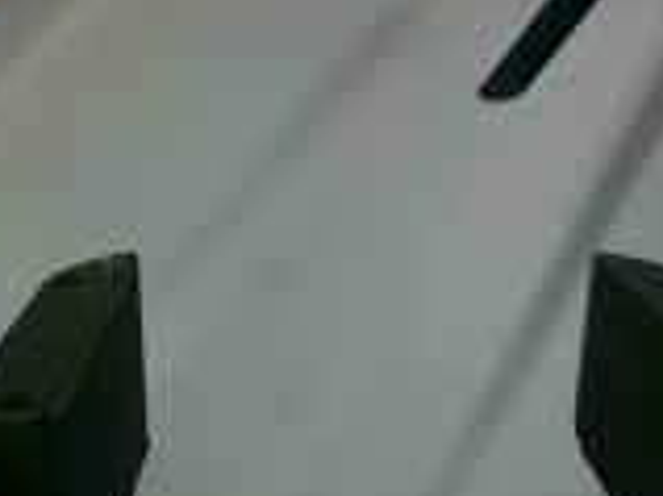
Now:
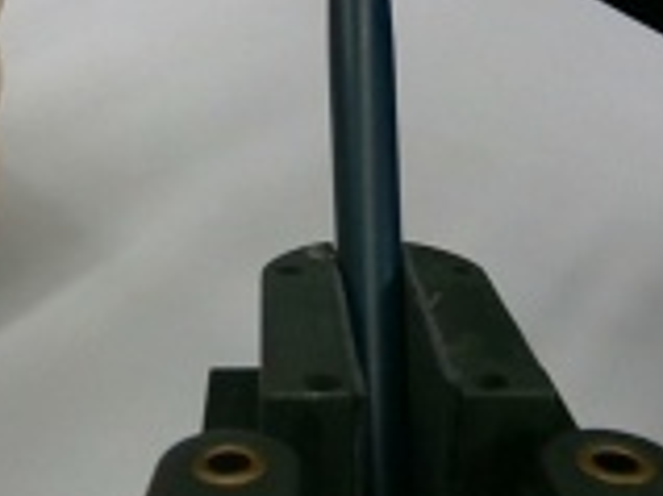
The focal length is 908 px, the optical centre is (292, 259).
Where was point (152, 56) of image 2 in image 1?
out of view
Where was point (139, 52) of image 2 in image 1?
out of view
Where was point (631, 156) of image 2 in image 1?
out of view
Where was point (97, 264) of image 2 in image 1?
out of view
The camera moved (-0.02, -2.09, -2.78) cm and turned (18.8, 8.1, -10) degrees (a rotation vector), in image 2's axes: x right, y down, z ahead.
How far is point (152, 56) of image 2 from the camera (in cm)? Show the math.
Same point in image 1: out of view, so can't triangulate
Depth ~ 36.3 cm
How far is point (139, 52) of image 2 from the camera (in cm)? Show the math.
Same point in image 1: out of view, so can't triangulate
Depth ~ 36.2 cm
